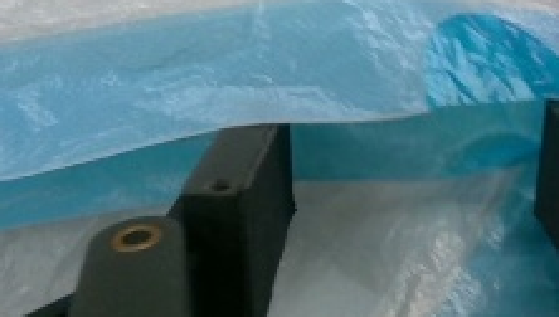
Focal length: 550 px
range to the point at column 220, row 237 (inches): 3.0
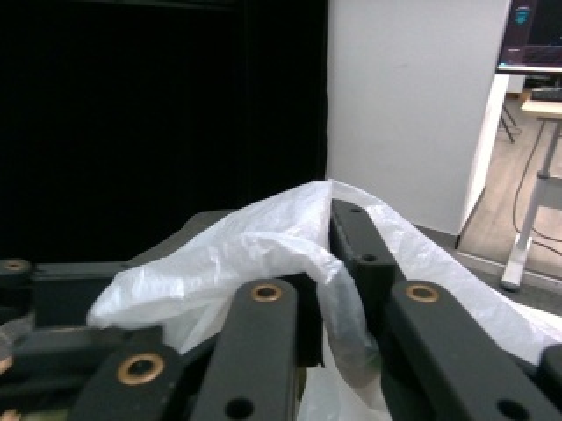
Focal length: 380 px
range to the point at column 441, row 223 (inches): 73.6
